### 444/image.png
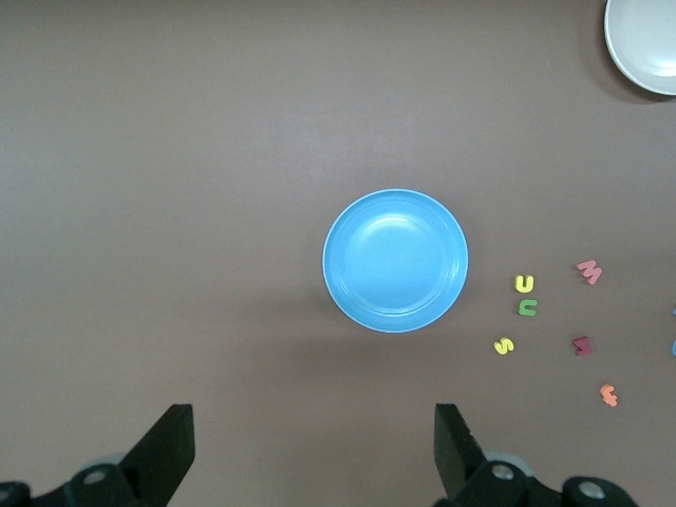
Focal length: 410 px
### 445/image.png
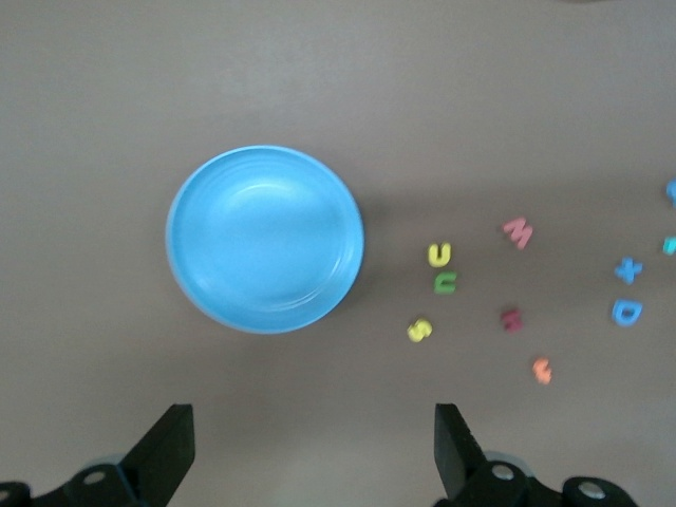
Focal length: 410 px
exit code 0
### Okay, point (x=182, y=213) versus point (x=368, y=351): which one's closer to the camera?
point (x=182, y=213)

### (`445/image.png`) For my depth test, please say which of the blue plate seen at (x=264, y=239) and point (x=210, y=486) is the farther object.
point (x=210, y=486)

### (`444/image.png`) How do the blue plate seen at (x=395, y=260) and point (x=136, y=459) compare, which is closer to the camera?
point (x=136, y=459)

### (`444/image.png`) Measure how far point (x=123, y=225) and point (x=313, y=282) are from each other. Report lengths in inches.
11.2

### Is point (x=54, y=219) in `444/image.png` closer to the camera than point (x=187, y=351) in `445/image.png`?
no

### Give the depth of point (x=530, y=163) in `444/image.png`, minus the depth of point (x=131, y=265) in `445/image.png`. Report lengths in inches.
4.8

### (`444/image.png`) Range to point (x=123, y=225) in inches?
22.9

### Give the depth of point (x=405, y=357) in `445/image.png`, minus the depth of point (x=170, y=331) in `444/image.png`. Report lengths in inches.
-4.1

